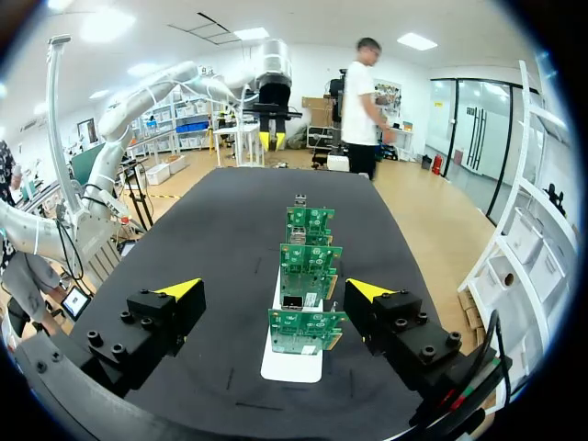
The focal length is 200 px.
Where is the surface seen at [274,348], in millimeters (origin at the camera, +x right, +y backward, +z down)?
(-9, -195, 164)

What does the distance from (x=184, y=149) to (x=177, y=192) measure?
2.813m

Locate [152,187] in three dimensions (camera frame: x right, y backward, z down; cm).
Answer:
(-209.6, -262.8, -42.4)

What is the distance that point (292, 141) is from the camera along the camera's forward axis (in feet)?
13.027

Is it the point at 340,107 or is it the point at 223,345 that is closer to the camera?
the point at 223,345

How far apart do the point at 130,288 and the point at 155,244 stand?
141 mm

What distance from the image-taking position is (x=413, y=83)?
301.7 cm

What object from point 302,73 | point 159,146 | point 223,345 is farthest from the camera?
point 159,146

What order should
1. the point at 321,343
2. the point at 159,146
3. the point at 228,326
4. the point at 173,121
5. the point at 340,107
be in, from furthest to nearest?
1. the point at 159,146
2. the point at 173,121
3. the point at 340,107
4. the point at 228,326
5. the point at 321,343

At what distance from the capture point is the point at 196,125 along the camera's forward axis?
13.139 ft

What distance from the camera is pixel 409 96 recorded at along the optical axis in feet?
10.644

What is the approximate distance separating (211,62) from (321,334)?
543.1 cm

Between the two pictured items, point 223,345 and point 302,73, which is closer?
point 223,345

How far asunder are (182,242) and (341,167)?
2452mm

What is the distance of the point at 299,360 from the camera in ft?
0.670

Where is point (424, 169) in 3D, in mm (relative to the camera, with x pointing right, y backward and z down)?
(3218, -3396, -998)

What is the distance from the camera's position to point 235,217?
50.6cm

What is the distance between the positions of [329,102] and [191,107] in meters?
3.179

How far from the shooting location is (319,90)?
3584 millimetres

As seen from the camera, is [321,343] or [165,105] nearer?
[321,343]

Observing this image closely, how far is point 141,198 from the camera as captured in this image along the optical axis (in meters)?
1.336

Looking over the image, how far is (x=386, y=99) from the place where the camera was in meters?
3.415

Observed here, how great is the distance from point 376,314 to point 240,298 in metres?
0.277
